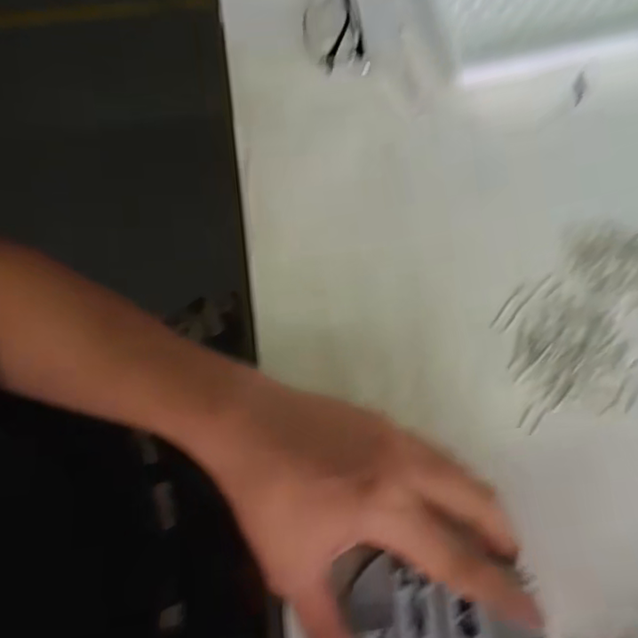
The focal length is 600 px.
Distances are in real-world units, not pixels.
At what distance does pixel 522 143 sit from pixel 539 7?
0.106 meters

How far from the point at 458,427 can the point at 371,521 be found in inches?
4.01

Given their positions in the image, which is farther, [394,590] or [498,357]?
[498,357]

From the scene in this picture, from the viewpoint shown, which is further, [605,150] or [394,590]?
[605,150]

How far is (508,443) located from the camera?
353 mm

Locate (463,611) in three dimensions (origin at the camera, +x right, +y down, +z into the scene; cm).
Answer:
(7.2, 14.2, 31.8)

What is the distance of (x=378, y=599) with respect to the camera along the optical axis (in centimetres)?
31.9

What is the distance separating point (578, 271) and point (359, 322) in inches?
5.49

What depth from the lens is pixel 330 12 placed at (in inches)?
15.72

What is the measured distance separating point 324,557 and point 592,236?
246mm

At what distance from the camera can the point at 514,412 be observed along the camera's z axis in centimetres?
35.6

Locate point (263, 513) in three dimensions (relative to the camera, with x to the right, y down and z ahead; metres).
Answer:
(-0.025, 0.088, 0.296)

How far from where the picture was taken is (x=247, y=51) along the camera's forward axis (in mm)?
407

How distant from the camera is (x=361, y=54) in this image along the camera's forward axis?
38.8cm

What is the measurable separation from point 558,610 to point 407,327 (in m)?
0.167

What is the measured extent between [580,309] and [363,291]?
0.132 metres

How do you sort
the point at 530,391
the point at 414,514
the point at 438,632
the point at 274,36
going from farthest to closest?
the point at 274,36 → the point at 530,391 → the point at 438,632 → the point at 414,514

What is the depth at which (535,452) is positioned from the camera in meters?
0.352

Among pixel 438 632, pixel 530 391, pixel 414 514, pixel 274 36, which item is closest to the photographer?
pixel 414 514

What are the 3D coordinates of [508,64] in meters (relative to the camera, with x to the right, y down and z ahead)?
(0.128, -0.171, 0.381)

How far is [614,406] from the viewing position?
0.356m

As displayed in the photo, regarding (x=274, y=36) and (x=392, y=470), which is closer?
(x=392, y=470)

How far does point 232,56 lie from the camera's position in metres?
0.410
